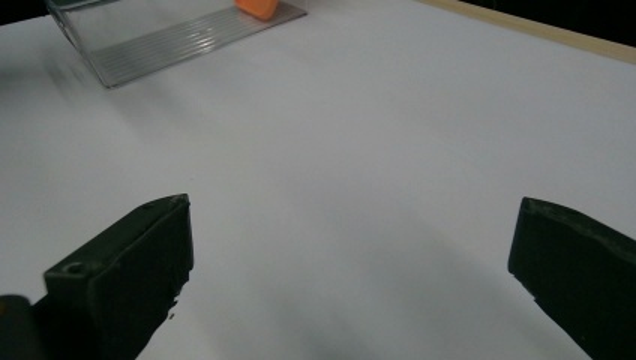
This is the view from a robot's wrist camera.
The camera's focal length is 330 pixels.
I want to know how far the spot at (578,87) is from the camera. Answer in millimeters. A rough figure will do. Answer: 279mm, roughly.
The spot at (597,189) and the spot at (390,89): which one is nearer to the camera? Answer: It looks like the spot at (597,189) is nearer.
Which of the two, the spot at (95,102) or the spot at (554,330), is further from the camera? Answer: The spot at (95,102) is further away.
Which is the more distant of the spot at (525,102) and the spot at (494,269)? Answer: The spot at (525,102) is further away.
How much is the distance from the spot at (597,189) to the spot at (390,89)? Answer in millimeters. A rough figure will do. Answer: Roughly 166mm in a straight line.
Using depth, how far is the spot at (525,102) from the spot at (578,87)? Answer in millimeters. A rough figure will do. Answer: My estimate is 56mm.
